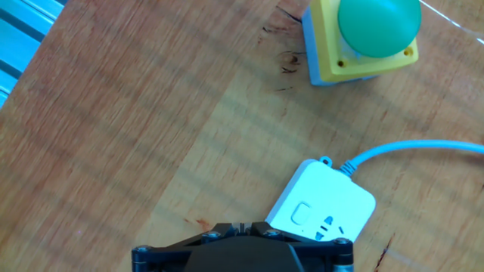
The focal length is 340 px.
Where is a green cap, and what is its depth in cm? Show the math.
Location: (380, 23)
Endpoints: (340, 28), (418, 28)
Span in the image = 418 - 340 = 78 px
True span ≈ 5.7 cm
Distance = focal length · true span / span in the image = 340 · 5.7 / 78 = 24.8 cm
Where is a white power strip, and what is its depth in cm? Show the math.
Location: (323, 208)
Endpoints: (286, 187), (359, 233)
Span in the image = √((359 - 286)² + (233 - 187)²) = 86 px
True span ≈ 7.6 cm
Distance = focal length · true span / span in the image = 340 · 7.6 / 86 = 30.0 cm
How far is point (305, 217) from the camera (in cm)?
30.0
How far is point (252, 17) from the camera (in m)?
0.32
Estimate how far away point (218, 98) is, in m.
0.32
